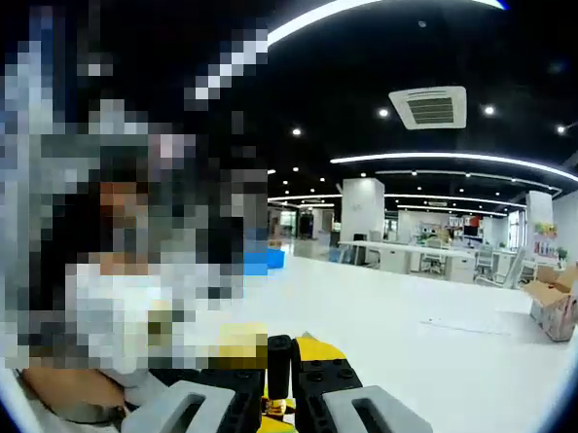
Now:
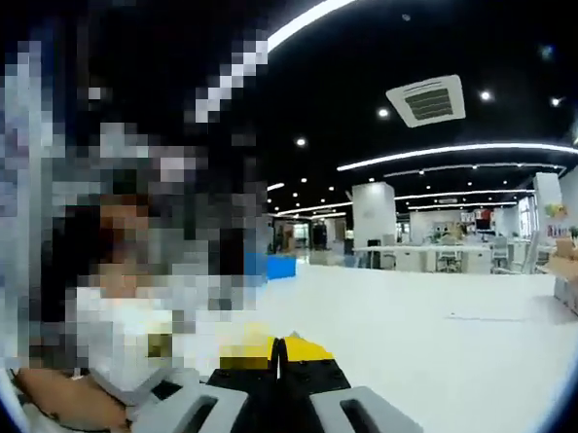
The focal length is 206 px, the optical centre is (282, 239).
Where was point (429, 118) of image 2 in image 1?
[429, 123]
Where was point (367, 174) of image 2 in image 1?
[359, 169]
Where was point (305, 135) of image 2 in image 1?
[301, 126]
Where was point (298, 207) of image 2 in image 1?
[287, 195]
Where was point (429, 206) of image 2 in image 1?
[418, 207]
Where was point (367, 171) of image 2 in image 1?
[360, 166]
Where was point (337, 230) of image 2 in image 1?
[324, 220]
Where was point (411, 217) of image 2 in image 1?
[399, 215]
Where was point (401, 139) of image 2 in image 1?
[398, 139]
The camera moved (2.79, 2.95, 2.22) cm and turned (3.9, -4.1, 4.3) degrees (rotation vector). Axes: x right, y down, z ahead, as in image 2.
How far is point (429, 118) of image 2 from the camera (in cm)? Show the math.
Match in image 1: (429, 123)
Lens distortion: too large to triangulate
Estimated depth ≈ 175.7 cm
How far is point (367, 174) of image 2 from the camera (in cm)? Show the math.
Match in image 1: (359, 169)
Lens distortion: too large to triangulate
Estimated depth ≈ 485.6 cm
